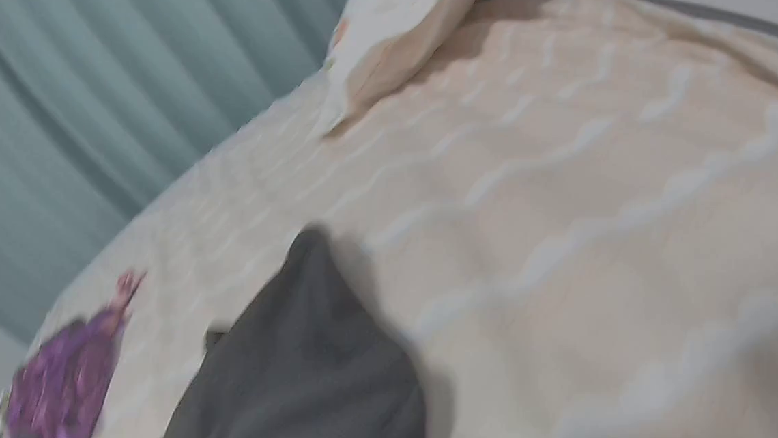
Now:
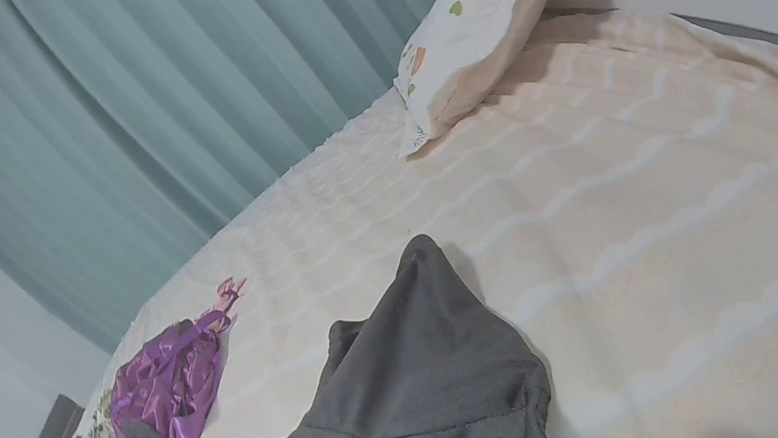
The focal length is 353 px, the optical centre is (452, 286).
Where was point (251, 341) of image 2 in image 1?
[140, 345]
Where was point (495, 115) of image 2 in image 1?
[420, 94]
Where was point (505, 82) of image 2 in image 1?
[436, 60]
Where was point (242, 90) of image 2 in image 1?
[168, 65]
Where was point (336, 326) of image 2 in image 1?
[209, 333]
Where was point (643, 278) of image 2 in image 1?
[580, 282]
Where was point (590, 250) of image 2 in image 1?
[514, 245]
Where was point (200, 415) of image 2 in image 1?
[87, 428]
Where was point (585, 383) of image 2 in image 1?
[501, 424]
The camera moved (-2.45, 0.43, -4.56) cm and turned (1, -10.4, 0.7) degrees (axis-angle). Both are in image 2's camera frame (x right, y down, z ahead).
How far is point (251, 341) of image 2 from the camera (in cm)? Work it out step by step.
Match in image 1: (140, 345)
Lens distortion: too large to triangulate
Depth ~ 39.1 cm
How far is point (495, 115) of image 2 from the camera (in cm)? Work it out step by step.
Match in image 1: (420, 94)
Lens distortion: too large to triangulate
Depth ~ 41.7 cm
